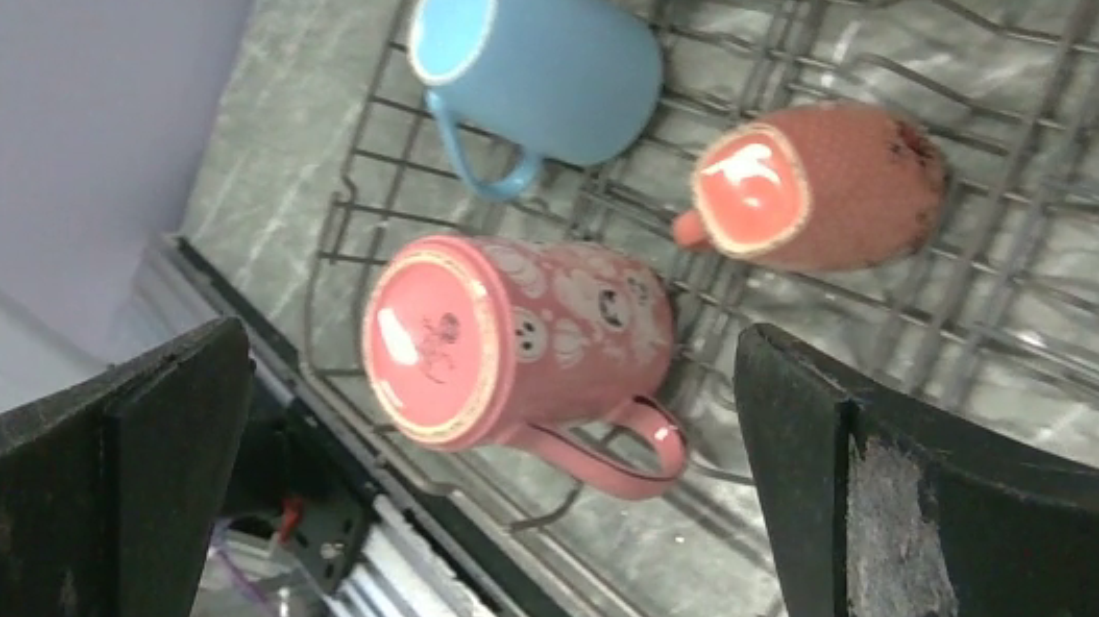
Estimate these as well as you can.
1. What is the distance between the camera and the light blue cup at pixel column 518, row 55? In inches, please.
roughly 13.9 in
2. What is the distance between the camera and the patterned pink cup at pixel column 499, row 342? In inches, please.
roughly 11.8 in
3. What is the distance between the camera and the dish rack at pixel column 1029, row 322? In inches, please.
roughly 11.8 in
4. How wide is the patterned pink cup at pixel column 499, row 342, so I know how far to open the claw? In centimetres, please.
roughly 8.7 cm
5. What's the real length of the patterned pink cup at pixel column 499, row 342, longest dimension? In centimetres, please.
roughly 13.5 cm
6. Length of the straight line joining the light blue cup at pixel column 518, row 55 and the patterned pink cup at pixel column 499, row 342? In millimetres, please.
roughly 128 mm
